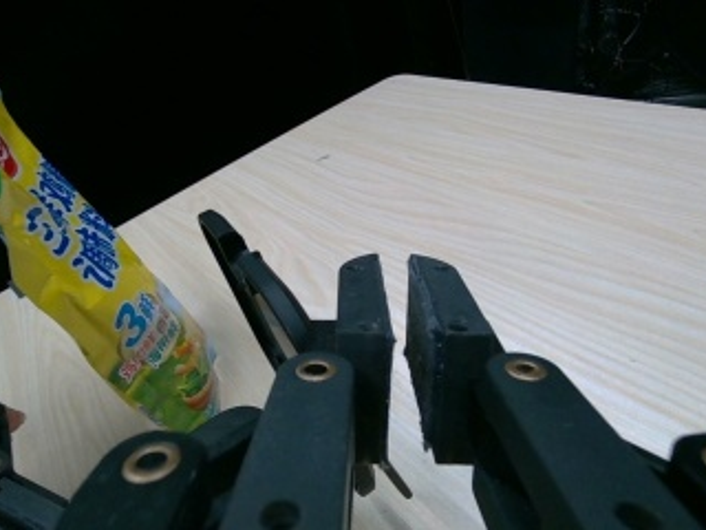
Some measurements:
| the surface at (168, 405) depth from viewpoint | 24.7 centimeters |
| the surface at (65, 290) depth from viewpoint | 19.2 centimeters |
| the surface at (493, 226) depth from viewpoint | 36.1 centimeters |
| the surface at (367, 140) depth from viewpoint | 53.1 centimeters |
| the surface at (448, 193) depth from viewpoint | 41.0 centimeters |
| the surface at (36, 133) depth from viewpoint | 100.7 centimeters |
